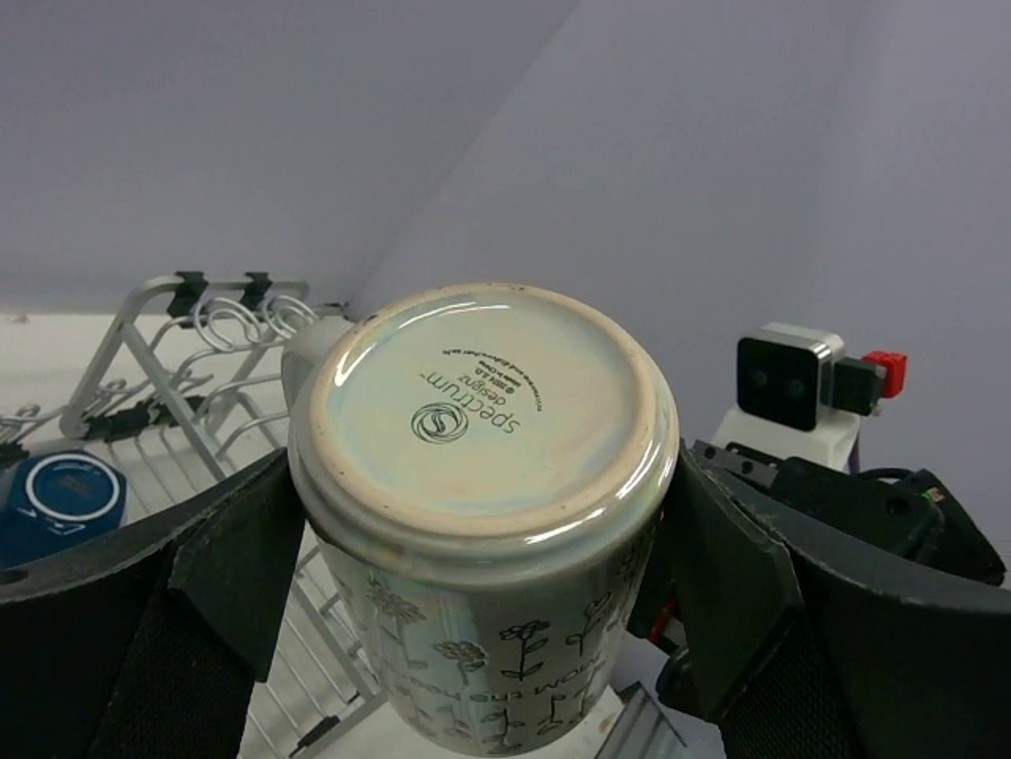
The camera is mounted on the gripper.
How far should the jaws open to grab the speckled cream mug at <482, 446>?
The speckled cream mug at <482, 446>: about 7.2 centimetres.
I'd like the distance from the camera to the speckled cream mug at <482, 446>.
Somewhere near 11.8 centimetres.
